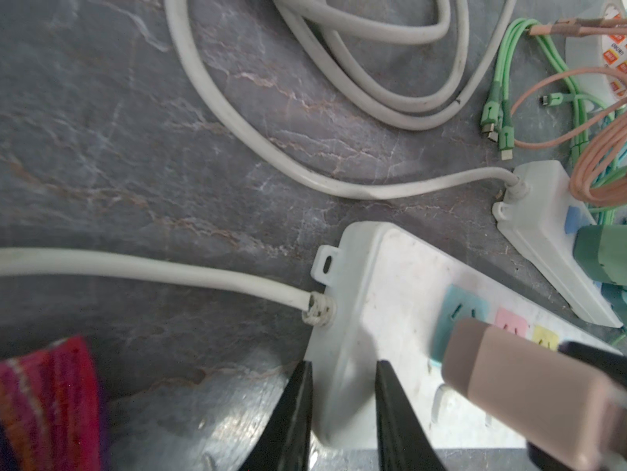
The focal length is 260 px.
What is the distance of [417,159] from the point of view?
0.142m

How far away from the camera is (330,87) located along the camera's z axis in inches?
4.69

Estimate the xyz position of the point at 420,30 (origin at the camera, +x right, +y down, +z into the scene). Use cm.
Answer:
(5.0, -8.9, 11.5)

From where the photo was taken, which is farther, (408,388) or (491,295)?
(491,295)

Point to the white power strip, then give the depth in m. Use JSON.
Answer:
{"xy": [388, 285], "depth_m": 0.098}

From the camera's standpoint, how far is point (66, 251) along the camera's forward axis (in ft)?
0.272

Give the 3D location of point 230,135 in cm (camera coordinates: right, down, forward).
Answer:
(-3.1, -3.6, 10.2)

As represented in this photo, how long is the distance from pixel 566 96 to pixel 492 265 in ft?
0.527

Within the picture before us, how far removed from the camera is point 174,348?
9.7cm

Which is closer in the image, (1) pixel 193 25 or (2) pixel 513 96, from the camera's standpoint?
(1) pixel 193 25

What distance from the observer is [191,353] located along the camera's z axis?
9.9cm

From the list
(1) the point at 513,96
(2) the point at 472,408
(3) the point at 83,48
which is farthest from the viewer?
(1) the point at 513,96

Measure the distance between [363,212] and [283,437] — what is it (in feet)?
0.295

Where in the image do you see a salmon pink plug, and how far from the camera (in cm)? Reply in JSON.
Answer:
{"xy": [523, 387], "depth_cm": 7.4}

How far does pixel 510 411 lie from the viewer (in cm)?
7.6

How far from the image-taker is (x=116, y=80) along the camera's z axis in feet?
0.290

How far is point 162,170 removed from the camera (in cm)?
9.4

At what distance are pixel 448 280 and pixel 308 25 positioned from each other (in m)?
0.120

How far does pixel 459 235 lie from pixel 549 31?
0.167 metres
